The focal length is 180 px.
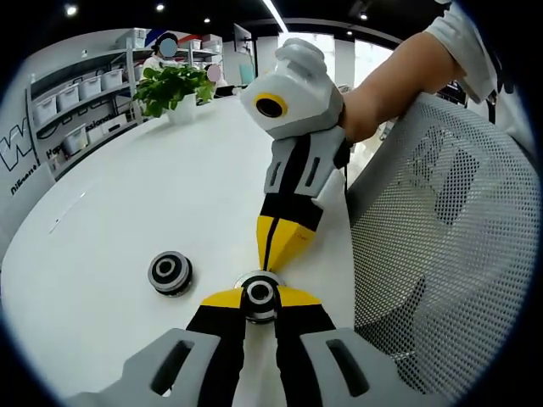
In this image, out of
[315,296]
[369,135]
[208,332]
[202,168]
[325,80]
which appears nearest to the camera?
[208,332]

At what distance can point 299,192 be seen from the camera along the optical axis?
13.6cm

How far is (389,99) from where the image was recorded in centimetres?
15.1

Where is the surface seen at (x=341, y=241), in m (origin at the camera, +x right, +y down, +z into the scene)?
(0.079, 0.037, 0.179)

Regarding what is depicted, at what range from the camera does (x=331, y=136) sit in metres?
0.131

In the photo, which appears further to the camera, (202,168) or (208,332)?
(202,168)

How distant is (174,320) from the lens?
114 millimetres

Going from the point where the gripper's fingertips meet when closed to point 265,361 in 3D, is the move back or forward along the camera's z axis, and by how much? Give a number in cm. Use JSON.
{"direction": "back", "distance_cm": 2.2}

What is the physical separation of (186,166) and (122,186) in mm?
153

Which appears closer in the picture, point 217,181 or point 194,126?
point 217,181

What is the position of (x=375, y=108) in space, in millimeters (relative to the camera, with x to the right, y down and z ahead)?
(122, -112, 155)

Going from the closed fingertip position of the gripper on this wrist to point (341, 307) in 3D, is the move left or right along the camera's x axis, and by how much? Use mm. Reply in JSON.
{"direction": "right", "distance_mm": 58}

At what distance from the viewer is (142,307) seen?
0.386 feet

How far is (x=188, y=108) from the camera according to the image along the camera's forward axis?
2.092 ft

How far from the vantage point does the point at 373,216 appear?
203mm

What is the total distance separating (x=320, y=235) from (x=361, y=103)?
6.01 inches

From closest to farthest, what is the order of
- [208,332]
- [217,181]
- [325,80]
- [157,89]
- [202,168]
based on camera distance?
[208,332], [325,80], [217,181], [202,168], [157,89]

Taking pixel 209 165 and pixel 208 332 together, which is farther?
pixel 209 165

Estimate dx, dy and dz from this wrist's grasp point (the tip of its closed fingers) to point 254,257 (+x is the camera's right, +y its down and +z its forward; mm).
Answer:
(-16, -10, 52)

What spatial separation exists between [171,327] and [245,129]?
503 mm

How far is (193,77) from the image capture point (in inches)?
21.56

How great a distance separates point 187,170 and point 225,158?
0.078m

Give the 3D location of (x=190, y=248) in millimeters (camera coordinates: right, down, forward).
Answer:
(-82, 44, 174)

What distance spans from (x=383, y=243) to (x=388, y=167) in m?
0.099

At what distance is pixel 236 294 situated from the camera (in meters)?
0.098

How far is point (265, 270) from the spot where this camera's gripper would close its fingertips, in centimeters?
3.0

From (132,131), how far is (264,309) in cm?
114.8
